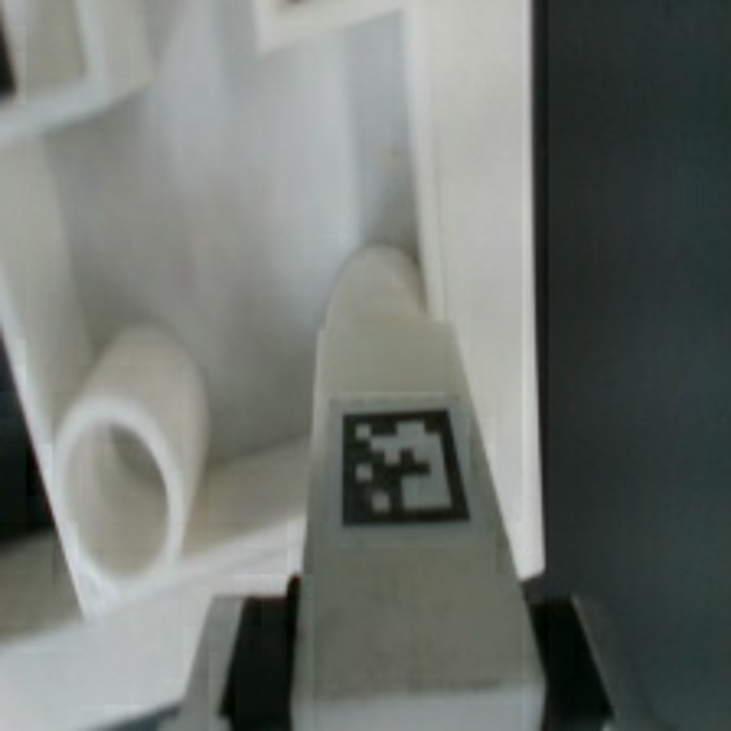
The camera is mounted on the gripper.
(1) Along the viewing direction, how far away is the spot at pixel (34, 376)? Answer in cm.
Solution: 12.7
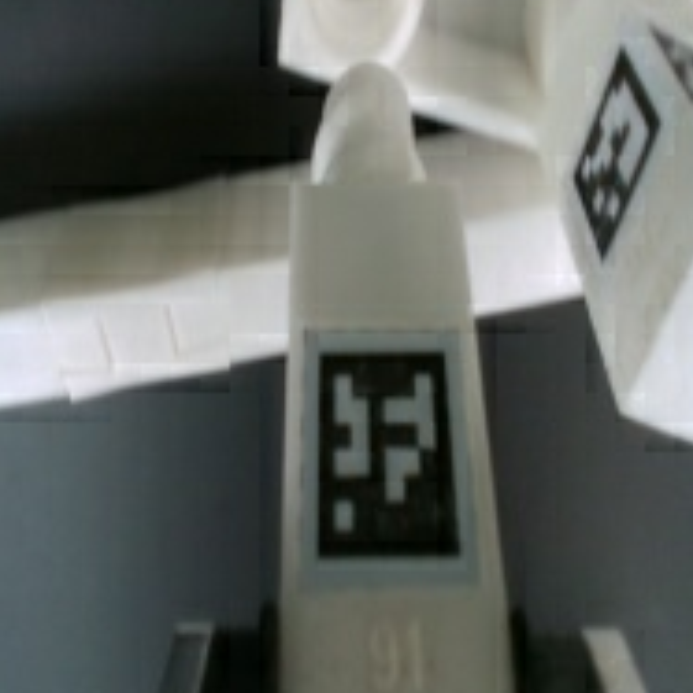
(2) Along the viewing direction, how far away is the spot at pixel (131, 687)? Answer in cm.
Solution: 30.3
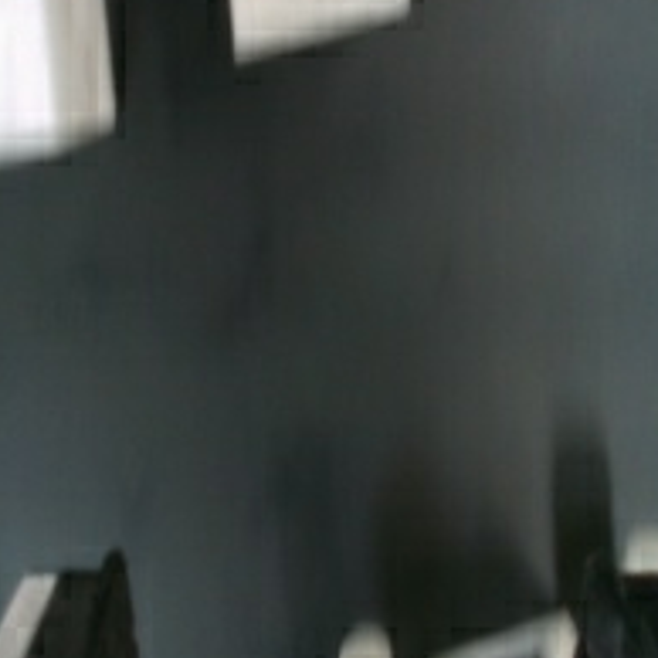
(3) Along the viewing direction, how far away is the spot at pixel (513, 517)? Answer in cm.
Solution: 14.6
